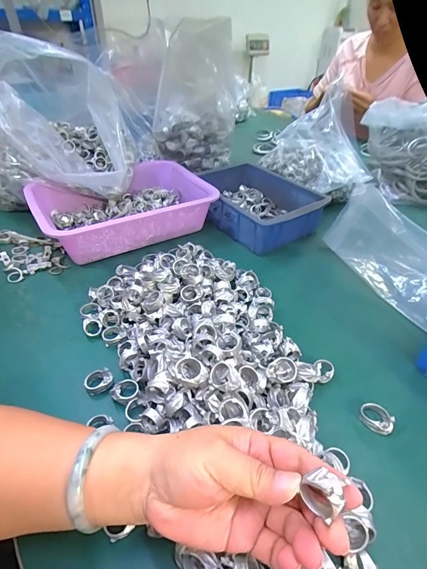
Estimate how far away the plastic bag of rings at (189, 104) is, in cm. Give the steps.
Edges: (211, 18), (195, 173)
Real size: about 36.1 cm
Size in pixels = sqrt((211 - 195)^2 + (173 - 18)^2) = 156 px
Focal length: about 320 px
Depth = focal length * real size / size in pixels = 320 * 36.1 / 156 = 74.1 cm
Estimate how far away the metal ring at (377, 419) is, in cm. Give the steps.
Edges: (359, 408), (393, 429)
Real size: about 4.1 cm
Size in pixels = sqrt((393 - 359)^2 + (429 - 408)^2) = 40 px
Depth = focal length * real size / size in pixels = 320 * 4.1 / 40 = 32.8 cm
